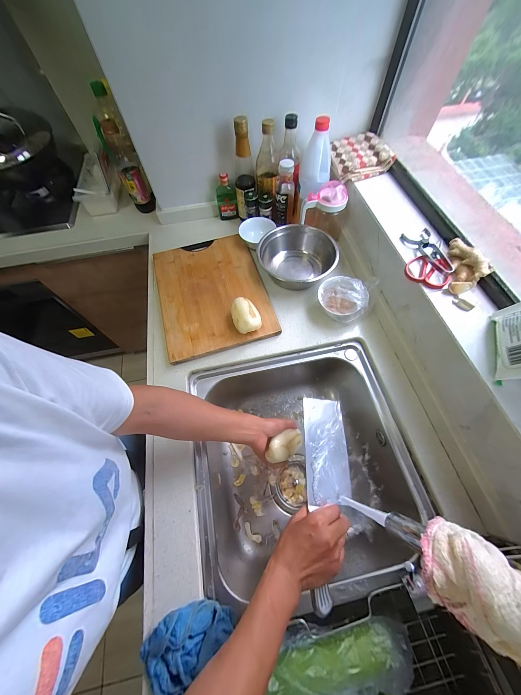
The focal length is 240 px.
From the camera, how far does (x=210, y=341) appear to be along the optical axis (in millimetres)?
582

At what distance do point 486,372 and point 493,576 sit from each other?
13.23 inches

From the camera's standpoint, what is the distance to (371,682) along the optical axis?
0.36 meters

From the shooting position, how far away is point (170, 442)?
0.50 meters

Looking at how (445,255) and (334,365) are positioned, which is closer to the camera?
(445,255)

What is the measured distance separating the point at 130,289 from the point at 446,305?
1106 millimetres

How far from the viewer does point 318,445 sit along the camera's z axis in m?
0.43

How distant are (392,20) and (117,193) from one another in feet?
3.28

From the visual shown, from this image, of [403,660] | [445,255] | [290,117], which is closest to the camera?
[403,660]

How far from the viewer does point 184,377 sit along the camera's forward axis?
57.0 cm

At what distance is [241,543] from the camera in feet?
1.87

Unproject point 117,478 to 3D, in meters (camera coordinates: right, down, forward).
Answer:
(-0.171, 0.158, 0.288)

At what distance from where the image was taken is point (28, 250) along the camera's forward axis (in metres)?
0.81

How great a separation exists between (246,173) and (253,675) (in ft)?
3.25

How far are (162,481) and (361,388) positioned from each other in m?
0.52

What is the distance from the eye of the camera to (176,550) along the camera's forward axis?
1.368ft

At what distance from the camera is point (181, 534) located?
0.43 metres

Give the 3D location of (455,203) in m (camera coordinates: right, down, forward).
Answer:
(0.474, -0.350, 0.582)

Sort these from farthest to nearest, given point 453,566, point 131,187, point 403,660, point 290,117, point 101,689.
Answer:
1. point 101,689
2. point 131,187
3. point 290,117
4. point 403,660
5. point 453,566

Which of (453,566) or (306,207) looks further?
(306,207)

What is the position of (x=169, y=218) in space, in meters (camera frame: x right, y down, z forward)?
(-0.313, -0.445, 0.824)

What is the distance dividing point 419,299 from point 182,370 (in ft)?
1.98

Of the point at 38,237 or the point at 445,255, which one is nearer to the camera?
the point at 445,255
